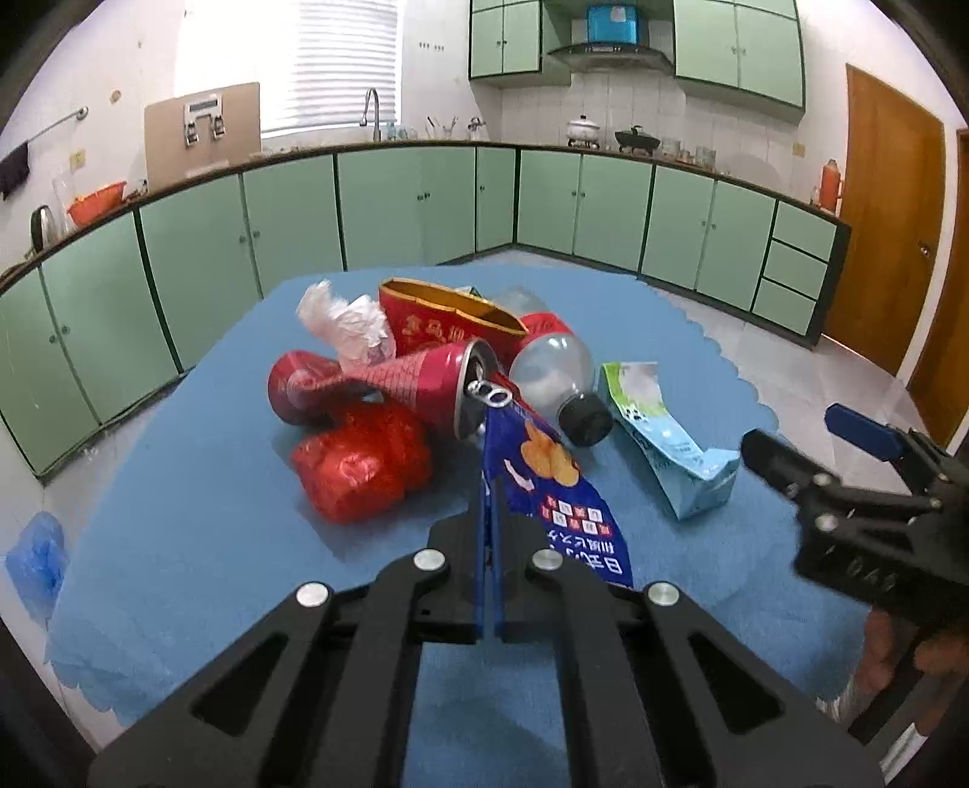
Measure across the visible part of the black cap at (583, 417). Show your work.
Physical size: about 3.0 cm
Edges: (570, 398), (599, 441)
Size in the image = sqrt((599 - 570)^2 + (441 - 398)^2) = 52 px
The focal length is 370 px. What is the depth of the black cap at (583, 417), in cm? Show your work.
Distance from the camera = focal length * physical size / size in the image = 370 * 3.0 / 52 = 21.3 cm
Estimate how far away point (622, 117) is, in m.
2.006
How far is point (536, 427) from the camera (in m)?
0.165
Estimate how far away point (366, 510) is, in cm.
18.1
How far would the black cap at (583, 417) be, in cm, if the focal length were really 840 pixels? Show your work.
Distance from the camera = focal length * physical size / size in the image = 840 * 3.0 / 52 = 48.5 cm
